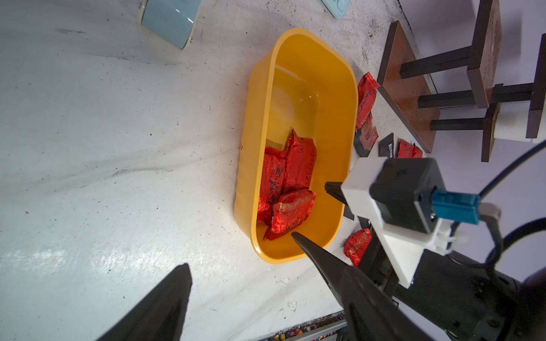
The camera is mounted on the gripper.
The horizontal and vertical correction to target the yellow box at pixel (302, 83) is fifty-two millimetres right and sixty-four millimetres up.
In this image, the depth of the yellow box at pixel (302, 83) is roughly two hundred ninety-four millimetres.
